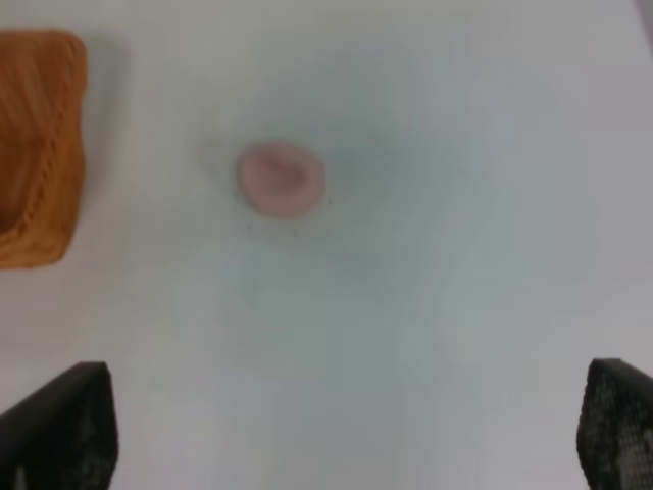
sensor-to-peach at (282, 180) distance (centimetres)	46.7
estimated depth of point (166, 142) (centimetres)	51.1
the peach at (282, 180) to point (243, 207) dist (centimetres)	4.1
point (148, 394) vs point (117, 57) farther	point (117, 57)
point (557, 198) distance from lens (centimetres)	48.6
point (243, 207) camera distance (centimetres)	48.5
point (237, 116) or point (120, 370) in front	point (120, 370)
